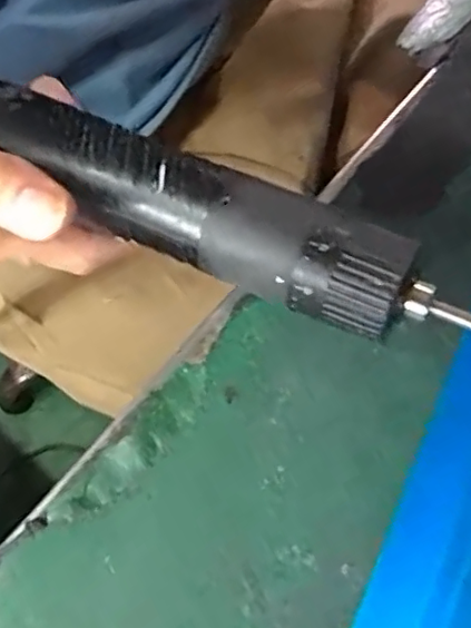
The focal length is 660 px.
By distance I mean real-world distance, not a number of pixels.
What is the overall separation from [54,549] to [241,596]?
0.189ft

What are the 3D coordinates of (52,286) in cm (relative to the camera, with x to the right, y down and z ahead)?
(-9.7, -1.5, 35.3)

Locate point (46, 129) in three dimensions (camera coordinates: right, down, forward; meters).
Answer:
(-0.063, -0.061, 0.218)

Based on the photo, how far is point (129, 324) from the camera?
1.191ft

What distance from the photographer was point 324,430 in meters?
0.21

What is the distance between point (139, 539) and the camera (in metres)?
0.20

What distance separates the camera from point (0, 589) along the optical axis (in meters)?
0.20

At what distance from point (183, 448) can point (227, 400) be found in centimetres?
2.1

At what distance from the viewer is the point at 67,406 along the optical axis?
3.177 feet

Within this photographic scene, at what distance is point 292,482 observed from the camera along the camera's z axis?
0.20 meters

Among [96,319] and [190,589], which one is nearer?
[190,589]

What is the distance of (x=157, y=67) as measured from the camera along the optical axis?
0.37m

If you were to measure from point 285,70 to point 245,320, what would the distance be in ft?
0.65

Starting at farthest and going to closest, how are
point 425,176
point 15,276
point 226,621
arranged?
point 15,276 > point 425,176 > point 226,621

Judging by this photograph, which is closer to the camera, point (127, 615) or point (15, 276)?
point (127, 615)

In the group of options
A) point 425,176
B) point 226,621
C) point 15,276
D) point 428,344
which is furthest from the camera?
point 15,276

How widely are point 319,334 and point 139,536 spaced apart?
0.278 feet

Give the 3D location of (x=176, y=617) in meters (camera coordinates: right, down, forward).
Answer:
(-0.017, 0.087, 0.192)

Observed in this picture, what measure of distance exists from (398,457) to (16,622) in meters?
0.12

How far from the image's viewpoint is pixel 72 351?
1.188 feet

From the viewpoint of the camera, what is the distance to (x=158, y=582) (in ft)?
0.64

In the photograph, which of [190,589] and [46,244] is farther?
[46,244]
